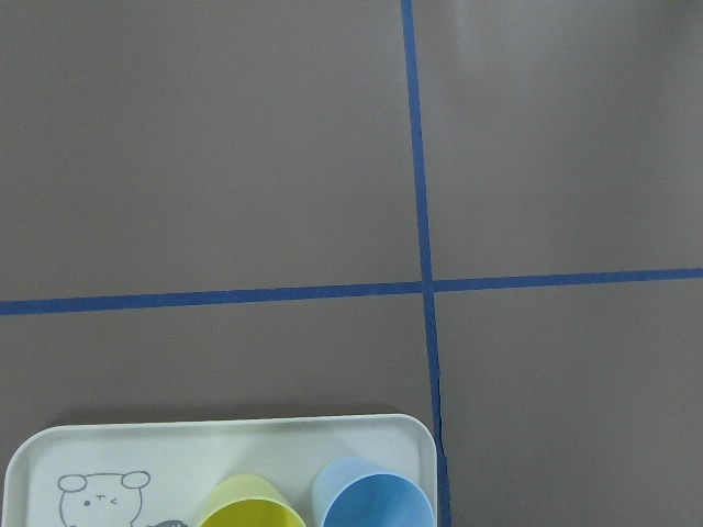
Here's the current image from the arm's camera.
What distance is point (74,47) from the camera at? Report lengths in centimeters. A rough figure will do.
About 39 cm
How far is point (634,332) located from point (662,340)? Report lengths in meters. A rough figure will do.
About 0.03 m
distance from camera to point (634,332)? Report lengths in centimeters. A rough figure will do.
About 48 cm
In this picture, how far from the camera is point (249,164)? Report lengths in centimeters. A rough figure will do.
About 41 cm
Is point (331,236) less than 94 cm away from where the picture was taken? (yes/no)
Yes
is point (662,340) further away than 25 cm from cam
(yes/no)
Yes
